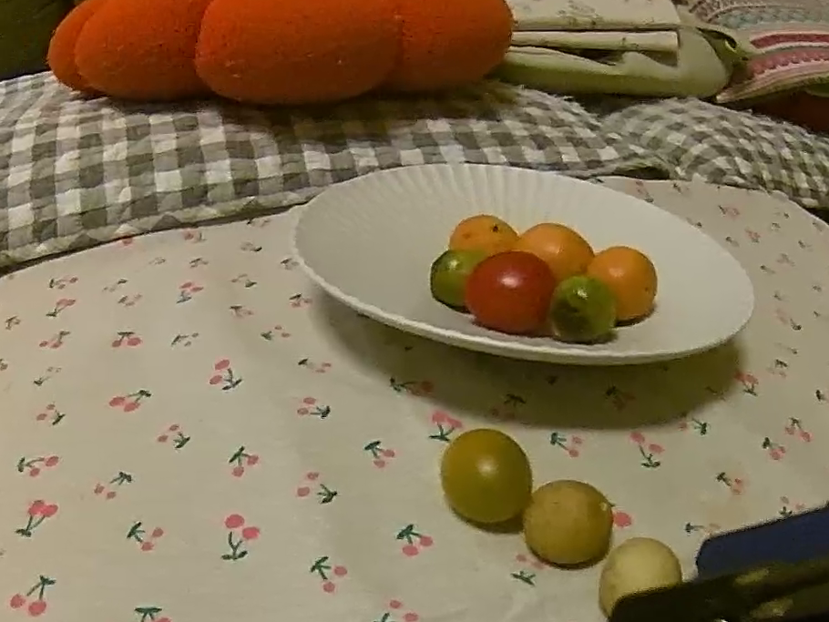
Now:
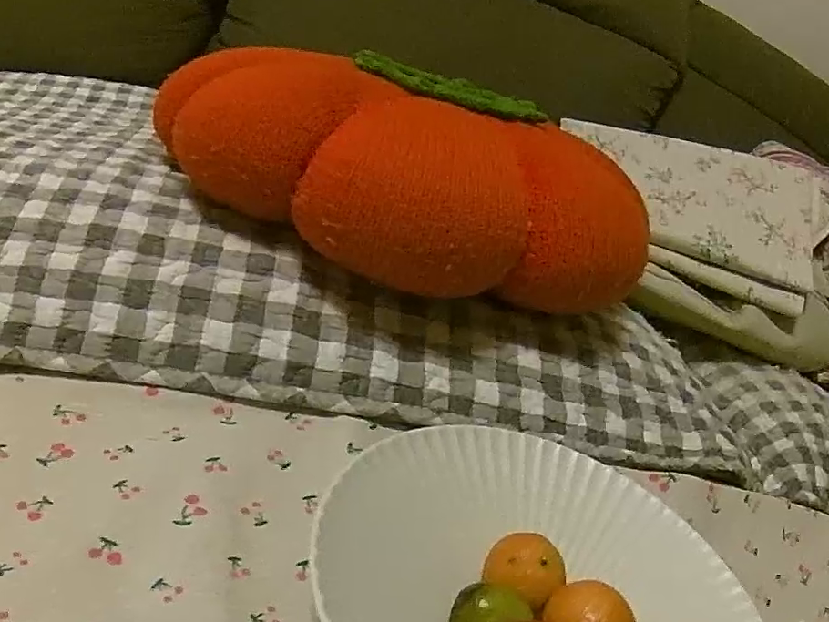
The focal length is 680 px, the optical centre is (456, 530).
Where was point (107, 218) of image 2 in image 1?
[45, 138]
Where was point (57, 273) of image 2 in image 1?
[18, 187]
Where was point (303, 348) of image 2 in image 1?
[244, 167]
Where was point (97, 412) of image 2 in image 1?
[85, 272]
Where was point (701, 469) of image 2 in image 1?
[623, 170]
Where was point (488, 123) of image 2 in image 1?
out of view
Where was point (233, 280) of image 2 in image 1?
[167, 141]
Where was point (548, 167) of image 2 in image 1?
out of view
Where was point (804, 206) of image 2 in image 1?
out of view
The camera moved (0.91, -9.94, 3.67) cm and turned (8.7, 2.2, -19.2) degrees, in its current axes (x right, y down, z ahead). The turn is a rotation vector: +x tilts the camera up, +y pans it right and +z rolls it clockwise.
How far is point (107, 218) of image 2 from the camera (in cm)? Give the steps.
Match in image 1: (45, 138)
Lens distortion: too large to triangulate
Depth ≈ 31.1 cm
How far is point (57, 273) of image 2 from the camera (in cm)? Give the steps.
Match in image 1: (18, 187)
Lens distortion: too large to triangulate
Depth ≈ 28.9 cm
